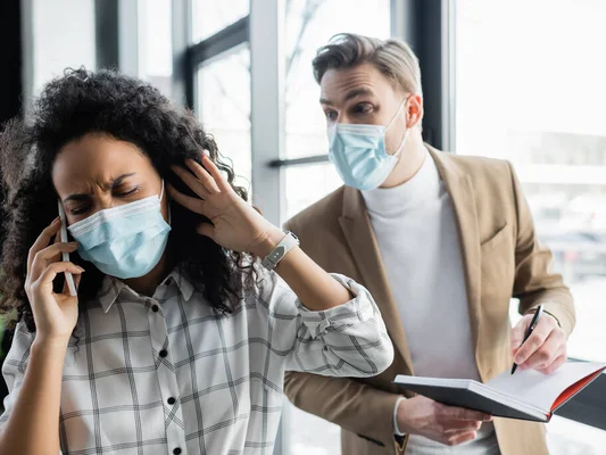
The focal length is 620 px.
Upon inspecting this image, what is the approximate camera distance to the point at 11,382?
1.19 m

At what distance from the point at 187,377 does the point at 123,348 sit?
13 centimetres

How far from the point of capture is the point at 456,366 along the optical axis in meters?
1.47

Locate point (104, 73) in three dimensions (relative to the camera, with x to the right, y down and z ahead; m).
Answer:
(-0.42, -0.33, 1.32)

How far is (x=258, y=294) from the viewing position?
1.33 m

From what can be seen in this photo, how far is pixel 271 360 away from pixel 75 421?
15.3 inches

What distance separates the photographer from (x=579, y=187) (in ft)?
5.65

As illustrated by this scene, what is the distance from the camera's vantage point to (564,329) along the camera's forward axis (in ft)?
4.47

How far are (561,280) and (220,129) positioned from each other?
2498 millimetres

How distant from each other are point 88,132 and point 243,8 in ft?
7.69

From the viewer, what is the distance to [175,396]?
1.19 metres

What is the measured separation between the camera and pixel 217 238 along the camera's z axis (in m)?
1.26

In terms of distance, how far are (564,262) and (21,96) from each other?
11.7 feet

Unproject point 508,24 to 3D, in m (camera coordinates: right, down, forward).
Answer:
(0.63, -0.63, 1.89)

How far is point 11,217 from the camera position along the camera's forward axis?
1.38 metres

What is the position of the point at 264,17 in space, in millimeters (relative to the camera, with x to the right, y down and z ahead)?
(-188, -1020, 3008)

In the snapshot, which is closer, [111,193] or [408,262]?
[111,193]

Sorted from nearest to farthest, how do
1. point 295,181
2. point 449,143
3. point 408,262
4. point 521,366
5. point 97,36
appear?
point 521,366
point 408,262
point 449,143
point 295,181
point 97,36

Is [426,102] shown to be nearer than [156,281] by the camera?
No

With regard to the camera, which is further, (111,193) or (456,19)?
(456,19)

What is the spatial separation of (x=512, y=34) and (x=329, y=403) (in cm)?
123

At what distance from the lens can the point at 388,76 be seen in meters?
1.59

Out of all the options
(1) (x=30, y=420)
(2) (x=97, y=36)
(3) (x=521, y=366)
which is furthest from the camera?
(2) (x=97, y=36)
